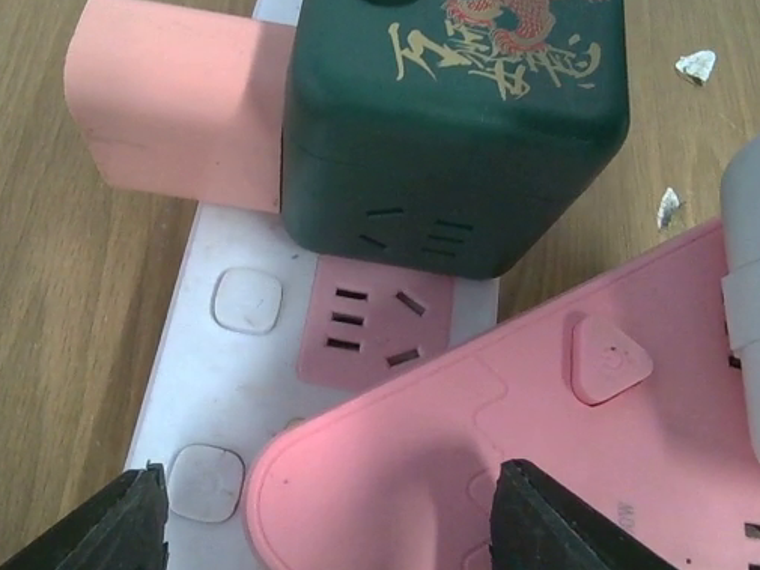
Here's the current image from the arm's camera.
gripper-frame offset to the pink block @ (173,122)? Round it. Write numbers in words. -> Three centimetres left, five centimetres up, four centimetres forward.
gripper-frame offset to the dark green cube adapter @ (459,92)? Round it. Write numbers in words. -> Two centimetres right, six centimetres up, two centimetres forward.
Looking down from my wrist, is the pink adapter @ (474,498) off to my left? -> No.
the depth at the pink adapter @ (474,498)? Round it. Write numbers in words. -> Ten centimetres.
